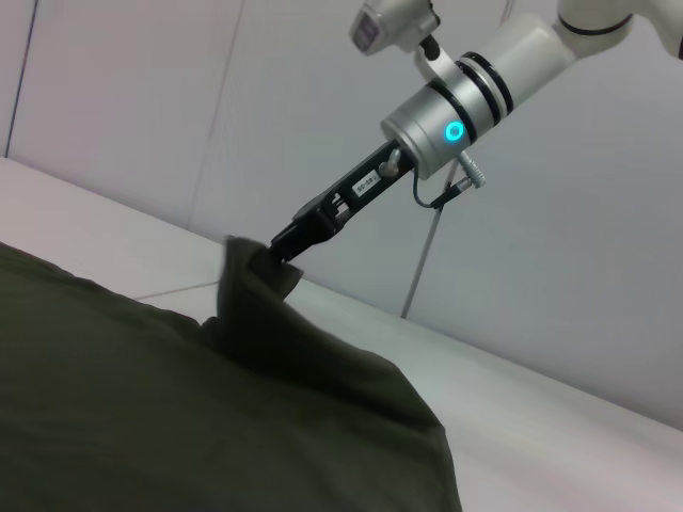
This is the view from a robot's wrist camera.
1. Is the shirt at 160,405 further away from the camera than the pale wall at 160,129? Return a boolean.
False
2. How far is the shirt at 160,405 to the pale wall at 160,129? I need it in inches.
approx 26.1in
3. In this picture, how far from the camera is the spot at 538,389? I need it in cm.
Depth: 76.8cm.
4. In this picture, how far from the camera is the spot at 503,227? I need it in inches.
Roughly 33.4in.
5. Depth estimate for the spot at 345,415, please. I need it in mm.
Estimated at 512mm.
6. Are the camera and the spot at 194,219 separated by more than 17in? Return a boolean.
True
